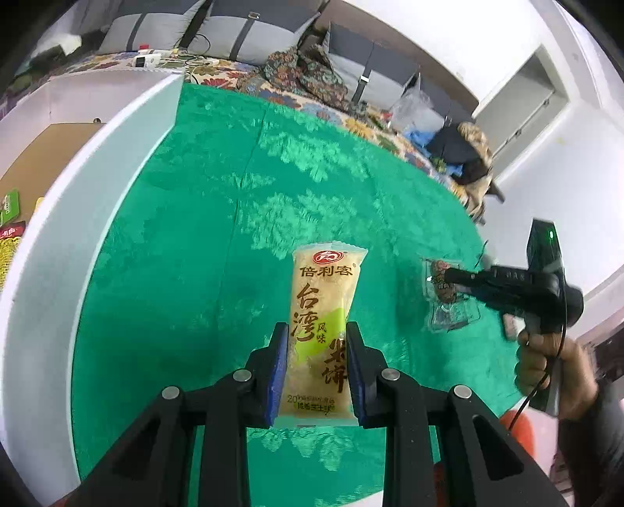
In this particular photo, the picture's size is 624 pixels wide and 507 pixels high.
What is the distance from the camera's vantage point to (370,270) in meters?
0.319

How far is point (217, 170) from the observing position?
0.292 m

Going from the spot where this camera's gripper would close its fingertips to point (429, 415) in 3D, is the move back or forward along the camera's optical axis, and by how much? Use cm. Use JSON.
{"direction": "back", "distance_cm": 7.1}

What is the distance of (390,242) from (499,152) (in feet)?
9.091

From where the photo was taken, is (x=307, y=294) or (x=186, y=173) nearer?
(x=307, y=294)

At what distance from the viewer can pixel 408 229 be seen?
0.429 m

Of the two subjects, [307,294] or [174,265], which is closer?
[307,294]

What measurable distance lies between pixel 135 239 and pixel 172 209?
0.056m

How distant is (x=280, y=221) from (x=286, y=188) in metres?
0.069

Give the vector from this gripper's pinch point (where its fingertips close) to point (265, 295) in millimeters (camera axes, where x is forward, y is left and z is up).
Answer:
(103, 48, 7)

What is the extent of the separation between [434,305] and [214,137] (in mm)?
420

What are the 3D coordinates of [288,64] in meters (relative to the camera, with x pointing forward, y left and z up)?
(0.842, 0.122, 0.961)

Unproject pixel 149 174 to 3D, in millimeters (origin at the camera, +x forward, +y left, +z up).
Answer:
(236, 206, 116)

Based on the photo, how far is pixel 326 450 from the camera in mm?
178

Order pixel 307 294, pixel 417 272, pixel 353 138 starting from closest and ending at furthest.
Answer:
pixel 307 294 < pixel 417 272 < pixel 353 138

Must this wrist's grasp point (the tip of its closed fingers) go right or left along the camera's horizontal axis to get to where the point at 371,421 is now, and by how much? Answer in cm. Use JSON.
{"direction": "right", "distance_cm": 1.8}

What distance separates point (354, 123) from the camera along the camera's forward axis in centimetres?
89.2

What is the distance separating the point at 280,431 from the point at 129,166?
313 mm

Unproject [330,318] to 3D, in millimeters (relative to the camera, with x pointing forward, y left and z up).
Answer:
(116, -8, -25)

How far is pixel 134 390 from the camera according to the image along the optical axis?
0.134 meters

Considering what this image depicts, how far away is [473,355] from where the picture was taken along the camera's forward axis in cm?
33.7

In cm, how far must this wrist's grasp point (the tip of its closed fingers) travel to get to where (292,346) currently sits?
2.1

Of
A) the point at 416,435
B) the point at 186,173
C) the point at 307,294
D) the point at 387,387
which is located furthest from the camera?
the point at 186,173

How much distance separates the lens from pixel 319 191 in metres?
0.363

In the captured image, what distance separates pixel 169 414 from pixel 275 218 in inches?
10.27

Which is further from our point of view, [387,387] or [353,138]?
[353,138]

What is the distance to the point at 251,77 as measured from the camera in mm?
750
